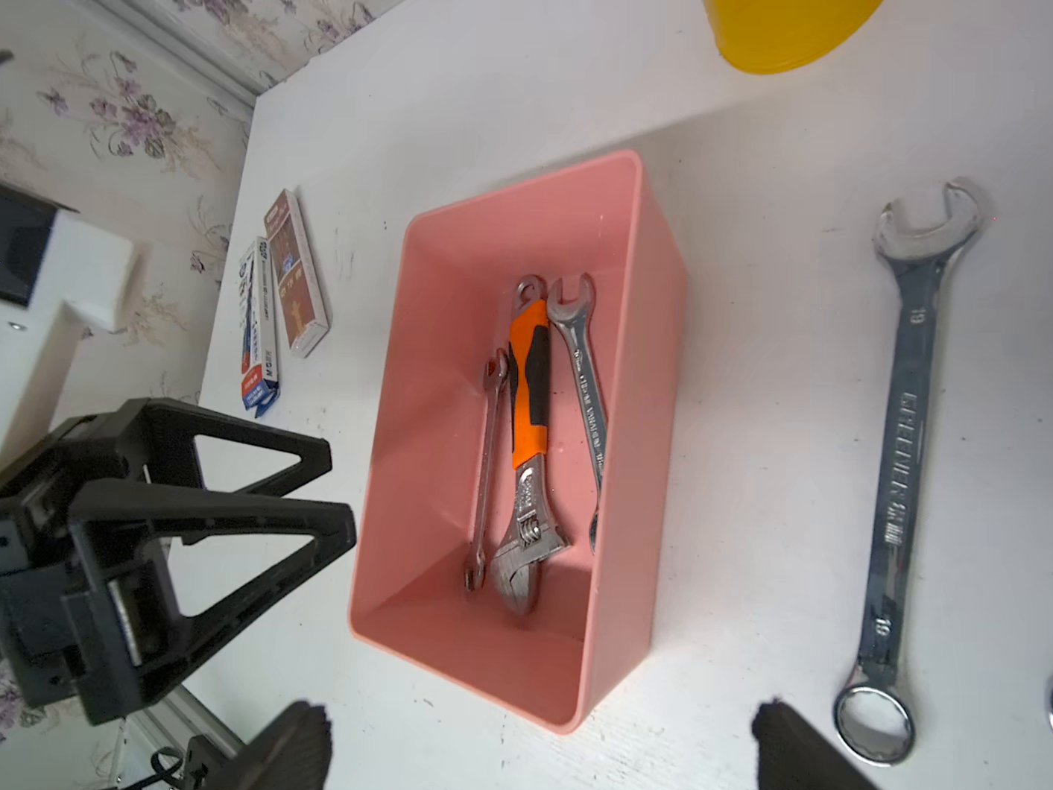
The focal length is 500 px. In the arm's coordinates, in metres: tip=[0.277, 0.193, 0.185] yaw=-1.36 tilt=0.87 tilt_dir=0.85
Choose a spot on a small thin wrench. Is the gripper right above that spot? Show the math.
Small thin wrench: pixel (496, 367)
Spot straight below the gripper: (746, 624)
Offset right in the picture ≈ -0.150 m
Offset up in the picture ≈ 0.148 m
Picture right, in the arm's axes = (cos(yaw), sin(yaw)) = (cos(-1.36), sin(-1.36)) = (0.209, -0.978)
Picture up, in the arm's axes = (-sin(yaw), cos(yaw)) = (0.978, 0.209)
Move = offset right * picture right + offset up * picture up = -0.150 * (0.209, -0.978) + 0.148 * (0.978, 0.209) = (0.113, 0.178) m
Goal = tip + move = (0.277, 0.193) + (0.113, 0.178) = (0.390, 0.371) m
Length of the move = sqrt(0.113^2 + 0.178^2) = 0.211 m
Lined up (within 0.02 m)? 0.211 >= 0.02, so no
